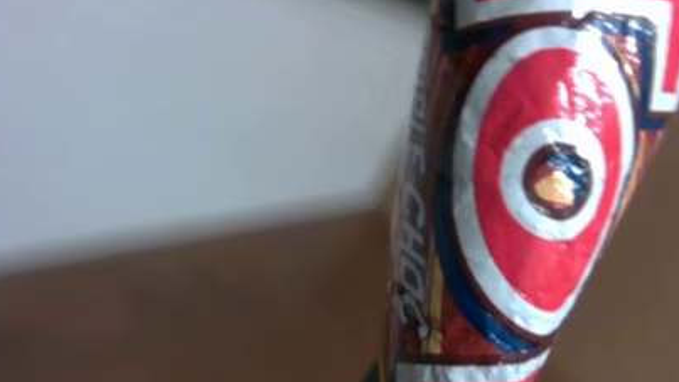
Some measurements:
| distant one of the surface at [16, 214], the surface at [208, 140] | surface at [208, 140] |
| distant one of the surface at [216, 21], the surface at [110, 234] | surface at [110, 234] |
| the surface at [184, 58] z distance from camera (cm) | 56.9 |
| depth at the surface at [117, 49] (cm) | 51.6 |
